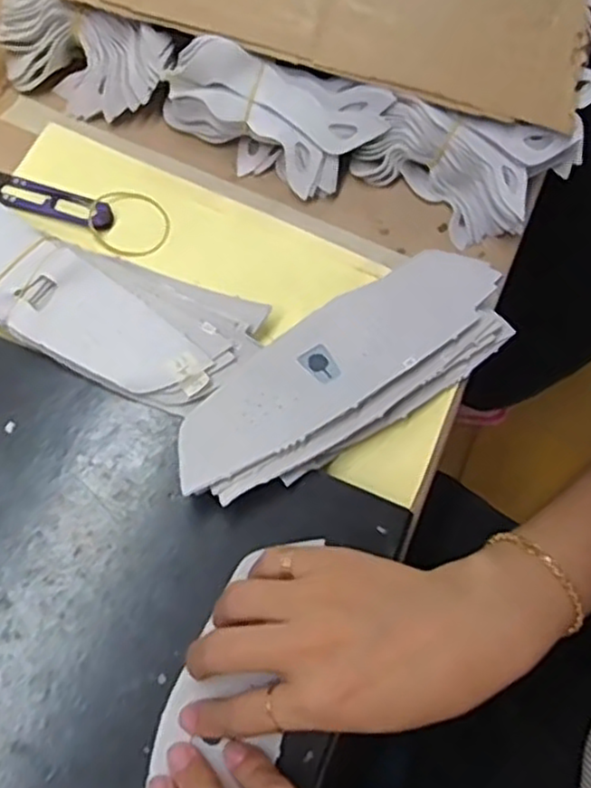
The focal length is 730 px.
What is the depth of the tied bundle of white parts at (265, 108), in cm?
46.9
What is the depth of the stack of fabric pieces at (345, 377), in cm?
42.2
